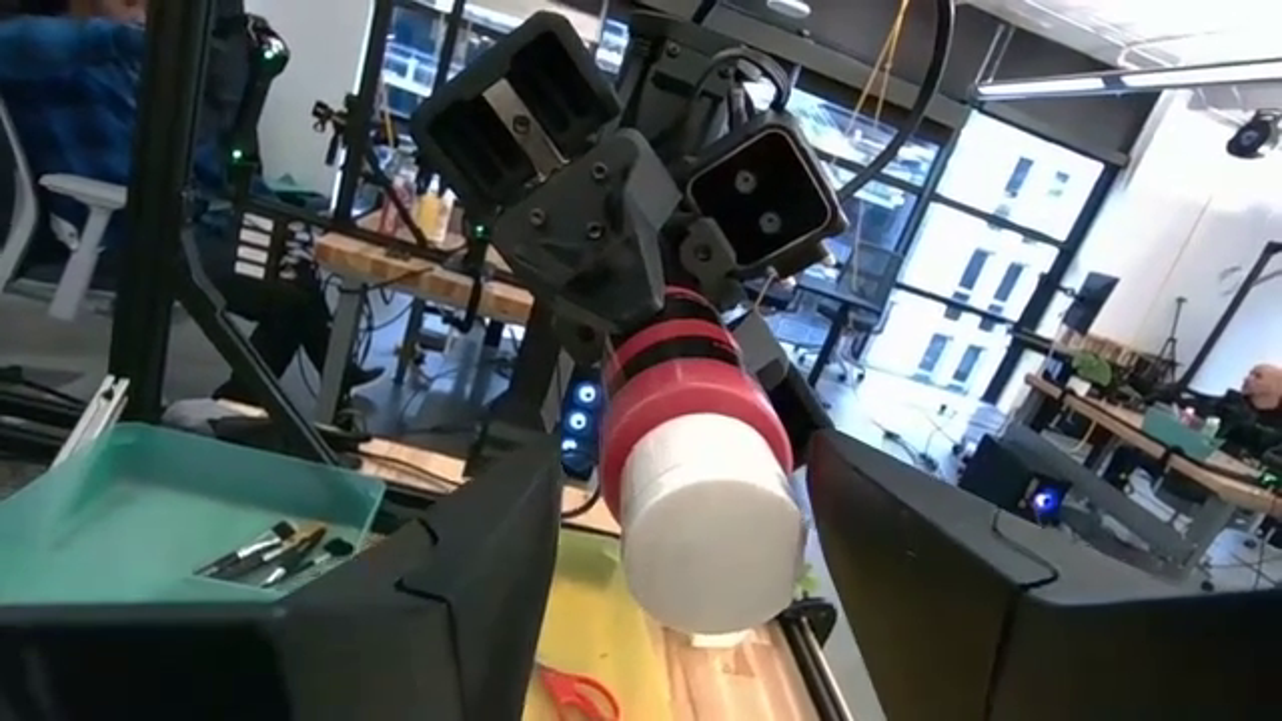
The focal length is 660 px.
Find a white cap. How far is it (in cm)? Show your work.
Position in the image: (714, 523)
Endpoints: (713, 415), (713, 631)
Span in the image = 631 − 415 = 216 px
Physical span ≈ 3.1 cm
Distance from the camera = focal length × physical span ÷ span in the image = 660 × 3.1 ÷ 216 = 9.5 cm
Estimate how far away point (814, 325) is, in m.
4.994
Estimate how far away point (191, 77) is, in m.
0.528
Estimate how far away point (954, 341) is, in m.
5.011
